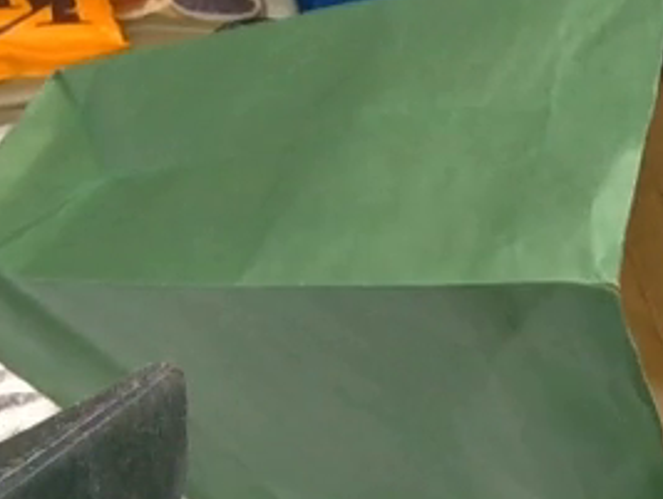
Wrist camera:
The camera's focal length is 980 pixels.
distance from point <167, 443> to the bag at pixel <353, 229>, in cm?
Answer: 12.3 centimetres
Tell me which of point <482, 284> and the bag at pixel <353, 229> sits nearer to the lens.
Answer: point <482, 284>
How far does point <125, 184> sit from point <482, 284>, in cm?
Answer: 16.1 centimetres
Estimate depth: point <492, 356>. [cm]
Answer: 23.8 centimetres
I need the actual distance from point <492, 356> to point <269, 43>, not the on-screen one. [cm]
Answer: 15.0 centimetres
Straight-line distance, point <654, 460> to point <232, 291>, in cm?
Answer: 12.2 centimetres
